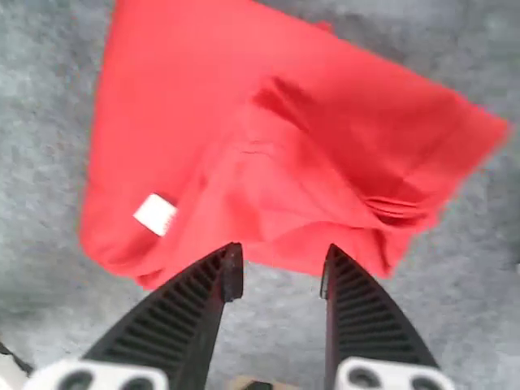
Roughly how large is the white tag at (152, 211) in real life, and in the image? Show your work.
Actual size ≈ 1.5 cm
Endpoints: (143, 204), (169, 223)
Size in the image = √((169 - 143)² + (223 - 204)²) = 32 px
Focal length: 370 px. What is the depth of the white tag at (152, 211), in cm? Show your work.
Distance from the camera = focal length · actual size / size in the image = 370 · 1.5 / 32 = 17.3 cm
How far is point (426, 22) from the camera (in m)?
0.168
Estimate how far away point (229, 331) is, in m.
0.244
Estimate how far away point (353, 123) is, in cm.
18.1
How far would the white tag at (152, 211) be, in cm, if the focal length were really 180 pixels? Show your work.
Distance from the camera = focal length · actual size / size in the image = 180 · 1.5 / 32 = 8.4 cm
